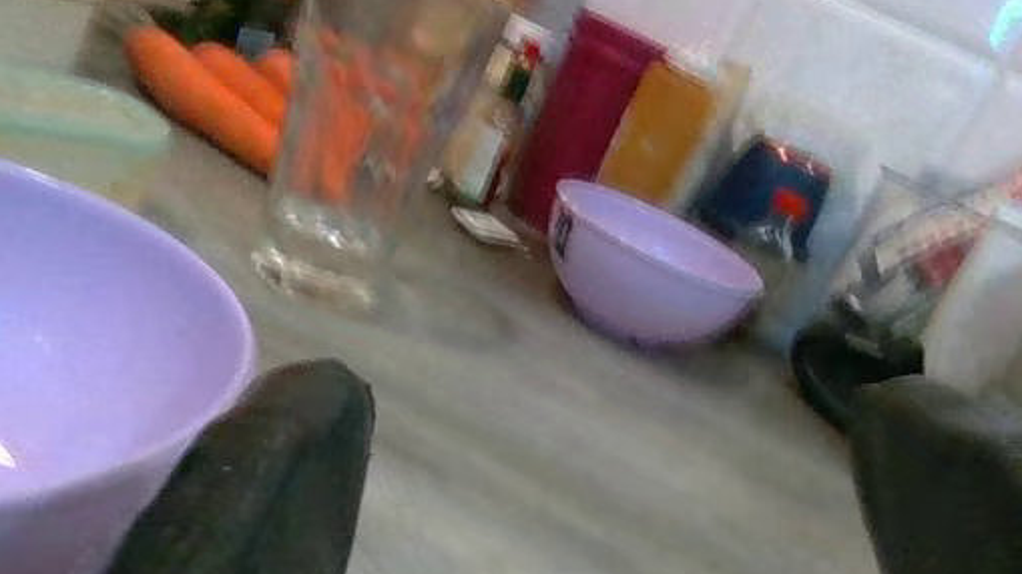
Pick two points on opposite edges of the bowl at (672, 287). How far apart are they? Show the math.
Physical span ≈ 12.5 cm
Edge pixels: (548, 235), (740, 317)
Apparent span = √((740 − 548)² + (317 − 235)²) = 209 px
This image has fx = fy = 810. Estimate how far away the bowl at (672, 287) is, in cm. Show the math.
Depth = focal length × physical span / apparent span = 810 × 12.5 / 209 = 48.4 cm
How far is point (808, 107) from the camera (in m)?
0.580
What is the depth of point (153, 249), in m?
0.203
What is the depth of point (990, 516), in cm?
7.2
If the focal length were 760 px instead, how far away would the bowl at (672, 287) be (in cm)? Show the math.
Depth = focal length × physical span / apparent span = 760 × 12.5 / 209 = 45.5 cm
